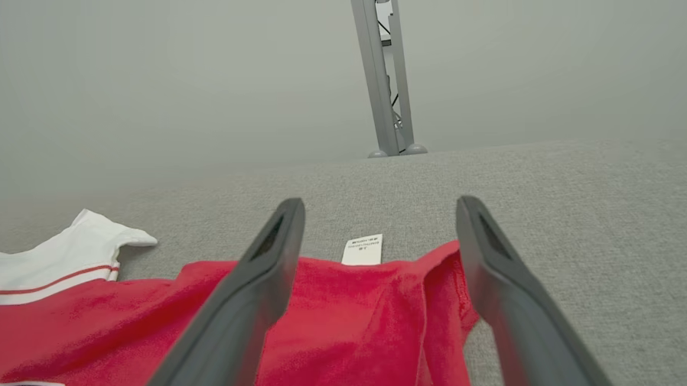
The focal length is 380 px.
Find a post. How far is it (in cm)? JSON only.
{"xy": [372, 22], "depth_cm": 60.9}
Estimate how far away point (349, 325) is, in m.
0.20
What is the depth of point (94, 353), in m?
0.20
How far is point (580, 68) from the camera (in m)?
0.60
